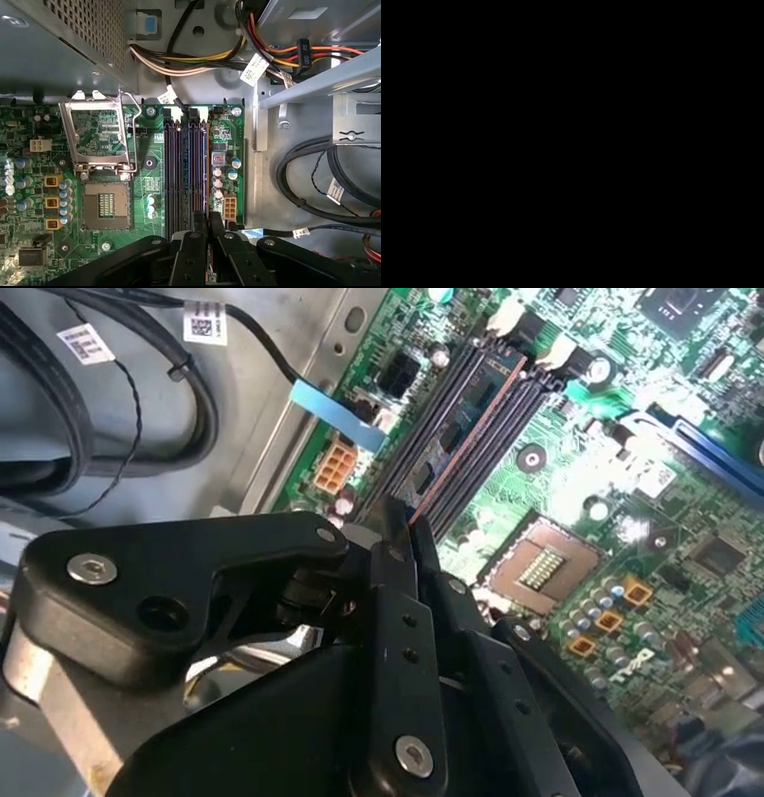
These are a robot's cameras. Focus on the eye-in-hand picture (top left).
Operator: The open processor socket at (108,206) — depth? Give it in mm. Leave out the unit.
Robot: 202
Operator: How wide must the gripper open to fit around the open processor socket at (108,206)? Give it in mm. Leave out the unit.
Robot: 40
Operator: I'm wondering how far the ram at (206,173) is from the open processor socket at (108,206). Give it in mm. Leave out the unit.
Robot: 90
